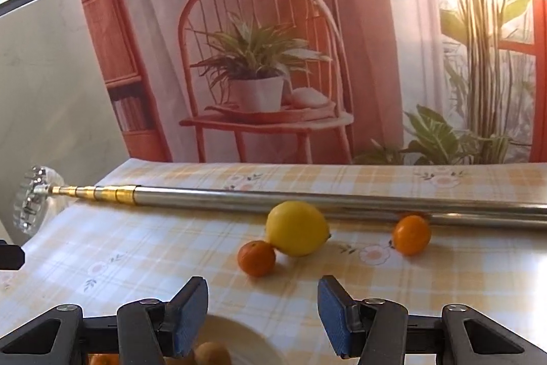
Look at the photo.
Input: Can I get the width of the lemon seen at (x=298, y=231), in cm? Answer in JSON.
Output: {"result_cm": 5.9}
Input: Roughly how far is the small orange seen at (x=413, y=233) from the lemon seen at (x=298, y=231) in the actual scene, in cm? Answer in JSON.
Output: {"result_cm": 11.1}
